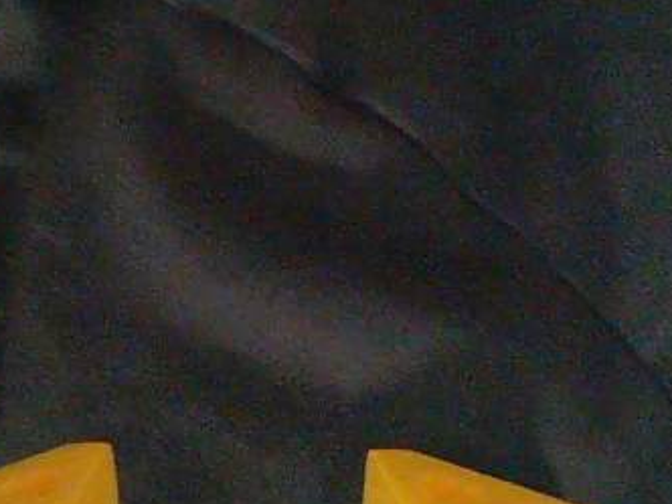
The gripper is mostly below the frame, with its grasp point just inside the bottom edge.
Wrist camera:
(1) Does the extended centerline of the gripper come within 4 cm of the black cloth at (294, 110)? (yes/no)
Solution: Yes
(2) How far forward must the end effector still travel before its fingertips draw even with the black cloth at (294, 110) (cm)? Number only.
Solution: 8.3
